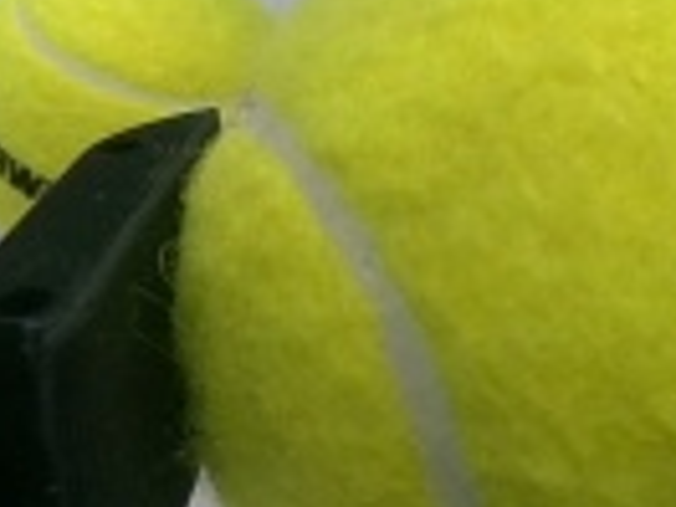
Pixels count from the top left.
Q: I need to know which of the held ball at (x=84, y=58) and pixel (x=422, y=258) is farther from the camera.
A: held ball at (x=84, y=58)
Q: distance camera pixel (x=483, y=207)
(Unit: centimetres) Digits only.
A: 7.4
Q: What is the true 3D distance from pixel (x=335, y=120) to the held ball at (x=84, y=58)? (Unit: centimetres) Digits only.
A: 12.5
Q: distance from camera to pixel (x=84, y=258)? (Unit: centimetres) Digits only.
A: 8.7
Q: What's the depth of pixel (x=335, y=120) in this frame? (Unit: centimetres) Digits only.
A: 8.1
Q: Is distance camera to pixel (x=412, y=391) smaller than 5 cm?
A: No
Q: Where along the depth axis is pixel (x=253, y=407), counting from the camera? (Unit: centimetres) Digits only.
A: 8.6
